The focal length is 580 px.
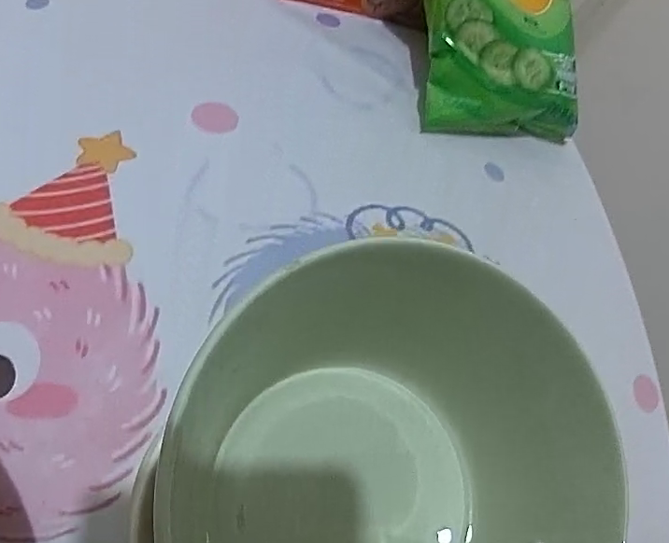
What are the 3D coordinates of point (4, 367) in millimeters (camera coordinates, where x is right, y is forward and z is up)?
(-138, 211, -35)

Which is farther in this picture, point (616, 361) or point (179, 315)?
point (616, 361)

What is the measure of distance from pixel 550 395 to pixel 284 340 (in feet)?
0.240

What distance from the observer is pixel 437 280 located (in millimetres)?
143

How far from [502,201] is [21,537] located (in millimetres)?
320

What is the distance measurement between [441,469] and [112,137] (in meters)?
0.228

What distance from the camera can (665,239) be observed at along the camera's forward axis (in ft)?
3.518

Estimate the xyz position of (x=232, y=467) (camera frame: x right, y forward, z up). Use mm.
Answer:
(-27, 144, -52)

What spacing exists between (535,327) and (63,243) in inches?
8.08

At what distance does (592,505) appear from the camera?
13.5cm

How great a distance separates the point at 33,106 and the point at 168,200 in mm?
100

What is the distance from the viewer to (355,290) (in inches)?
5.55

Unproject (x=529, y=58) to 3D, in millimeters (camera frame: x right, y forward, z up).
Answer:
(127, 337, 141)

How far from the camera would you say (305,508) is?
0.149 metres

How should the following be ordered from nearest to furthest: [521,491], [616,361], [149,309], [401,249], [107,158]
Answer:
[401,249] → [521,491] → [149,309] → [107,158] → [616,361]

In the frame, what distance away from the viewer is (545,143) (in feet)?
1.322

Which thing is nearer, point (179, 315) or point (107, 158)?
point (179, 315)

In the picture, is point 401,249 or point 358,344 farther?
point 358,344

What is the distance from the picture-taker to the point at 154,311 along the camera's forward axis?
0.245 meters

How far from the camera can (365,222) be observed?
30.6 centimetres

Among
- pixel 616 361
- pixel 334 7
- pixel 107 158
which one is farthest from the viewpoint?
pixel 334 7

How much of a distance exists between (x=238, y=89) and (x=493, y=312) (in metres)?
0.233

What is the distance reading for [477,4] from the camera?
31.9 cm
